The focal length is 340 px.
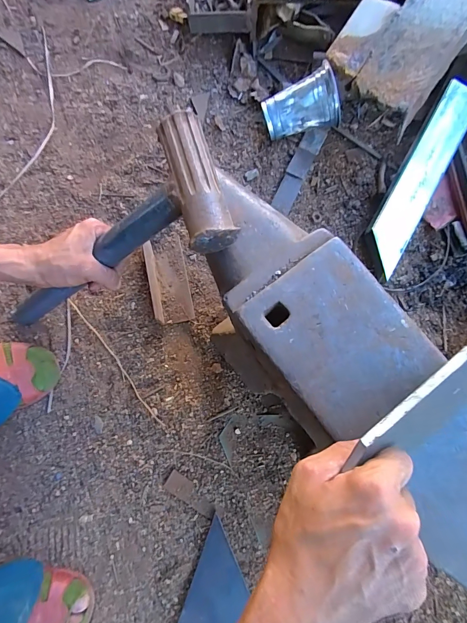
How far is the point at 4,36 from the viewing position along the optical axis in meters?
0.689

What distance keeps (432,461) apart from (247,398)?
0.252m

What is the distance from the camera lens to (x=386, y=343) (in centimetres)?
32.0

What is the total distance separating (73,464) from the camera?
477 mm

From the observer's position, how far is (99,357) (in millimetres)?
514

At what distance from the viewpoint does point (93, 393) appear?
0.502 m

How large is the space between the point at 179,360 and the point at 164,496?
186 mm

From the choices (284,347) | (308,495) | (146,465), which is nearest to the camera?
(308,495)

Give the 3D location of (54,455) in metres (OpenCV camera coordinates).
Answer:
(-0.248, 0.202, 0.482)

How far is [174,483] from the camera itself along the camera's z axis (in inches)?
18.02

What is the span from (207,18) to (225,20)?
0.029 meters

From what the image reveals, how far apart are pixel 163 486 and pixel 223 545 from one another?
0.110 metres

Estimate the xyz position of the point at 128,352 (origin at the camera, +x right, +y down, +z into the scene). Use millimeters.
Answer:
(-153, 63, 512)

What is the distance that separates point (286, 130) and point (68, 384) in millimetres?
518

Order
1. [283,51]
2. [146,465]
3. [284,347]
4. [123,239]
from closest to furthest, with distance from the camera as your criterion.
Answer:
[284,347]
[123,239]
[146,465]
[283,51]

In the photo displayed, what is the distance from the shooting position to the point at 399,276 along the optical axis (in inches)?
21.14

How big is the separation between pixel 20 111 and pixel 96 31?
204 mm

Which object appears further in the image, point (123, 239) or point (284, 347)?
point (123, 239)

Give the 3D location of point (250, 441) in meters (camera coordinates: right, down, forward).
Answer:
(0.024, 0.183, 0.472)

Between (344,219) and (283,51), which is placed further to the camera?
(283,51)

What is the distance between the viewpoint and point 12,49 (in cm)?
68.1

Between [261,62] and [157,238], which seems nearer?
[157,238]

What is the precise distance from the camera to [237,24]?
59.7 centimetres
